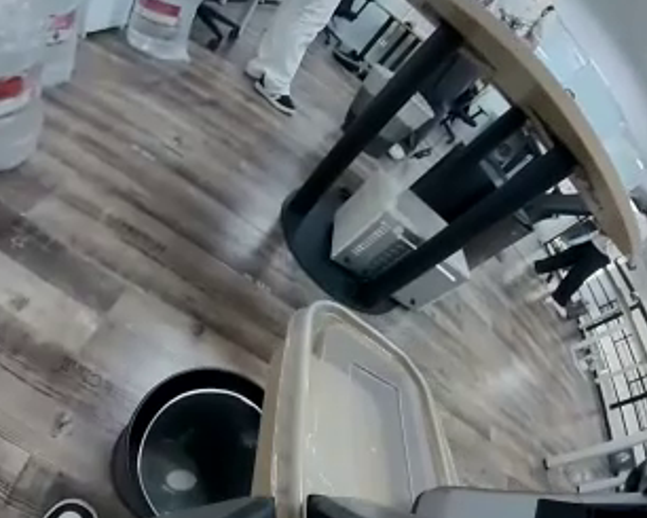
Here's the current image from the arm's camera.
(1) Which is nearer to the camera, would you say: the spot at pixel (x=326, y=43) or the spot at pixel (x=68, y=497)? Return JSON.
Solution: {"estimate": "spot at pixel (x=68, y=497)"}
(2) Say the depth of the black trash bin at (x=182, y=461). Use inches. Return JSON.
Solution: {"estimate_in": 19.1}
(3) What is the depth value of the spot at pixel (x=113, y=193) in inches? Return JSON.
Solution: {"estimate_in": 31.3}
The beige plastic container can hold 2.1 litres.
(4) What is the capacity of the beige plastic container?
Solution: 2.1 litres
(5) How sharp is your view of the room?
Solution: Soft and somewhat blurry
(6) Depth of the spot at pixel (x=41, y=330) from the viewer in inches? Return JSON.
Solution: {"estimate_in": 19.3}
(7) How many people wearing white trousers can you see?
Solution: Just one
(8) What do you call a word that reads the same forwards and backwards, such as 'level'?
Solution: A word like that is called a palindrome.
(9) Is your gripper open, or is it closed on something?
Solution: It is closed on the edge of a beige plastic container.
